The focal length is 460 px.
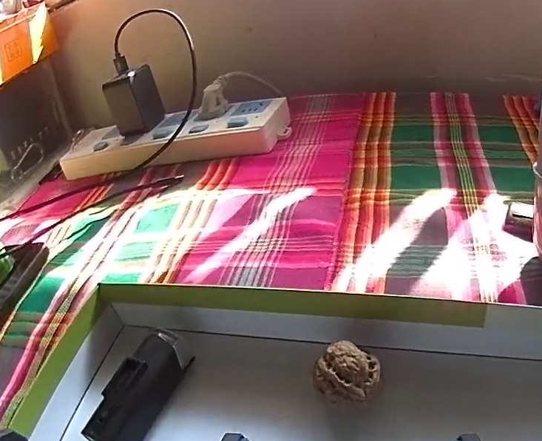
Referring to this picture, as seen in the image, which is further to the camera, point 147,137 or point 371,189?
point 147,137

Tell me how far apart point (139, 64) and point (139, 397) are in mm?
491

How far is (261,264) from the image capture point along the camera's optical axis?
0.892 feet

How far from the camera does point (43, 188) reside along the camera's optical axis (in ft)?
1.644

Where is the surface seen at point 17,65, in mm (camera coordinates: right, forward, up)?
(-317, 484, 209)

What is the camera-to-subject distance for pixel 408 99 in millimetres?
445

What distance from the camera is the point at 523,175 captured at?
29.9 cm

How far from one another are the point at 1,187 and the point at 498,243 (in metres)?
0.560

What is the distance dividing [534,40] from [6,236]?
1.920ft

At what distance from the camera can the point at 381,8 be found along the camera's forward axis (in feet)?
1.487

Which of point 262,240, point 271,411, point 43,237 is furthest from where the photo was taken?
point 43,237

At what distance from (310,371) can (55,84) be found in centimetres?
58.0

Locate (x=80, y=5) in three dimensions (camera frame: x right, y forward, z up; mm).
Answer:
(-268, 542, 308)

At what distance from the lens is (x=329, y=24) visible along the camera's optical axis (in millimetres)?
482

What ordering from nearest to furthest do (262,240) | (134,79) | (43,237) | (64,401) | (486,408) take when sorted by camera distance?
(486,408) < (64,401) < (262,240) < (43,237) < (134,79)

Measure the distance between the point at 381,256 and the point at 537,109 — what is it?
0.263 m

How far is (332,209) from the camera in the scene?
1.000 feet

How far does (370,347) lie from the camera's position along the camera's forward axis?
0.200 m

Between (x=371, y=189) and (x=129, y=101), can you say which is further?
(x=129, y=101)

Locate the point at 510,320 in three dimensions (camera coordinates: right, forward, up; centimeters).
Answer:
(9.7, 16.4, -3.8)

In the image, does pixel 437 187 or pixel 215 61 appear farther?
pixel 215 61

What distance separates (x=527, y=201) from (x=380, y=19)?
0.938 ft

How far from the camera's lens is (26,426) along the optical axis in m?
0.181
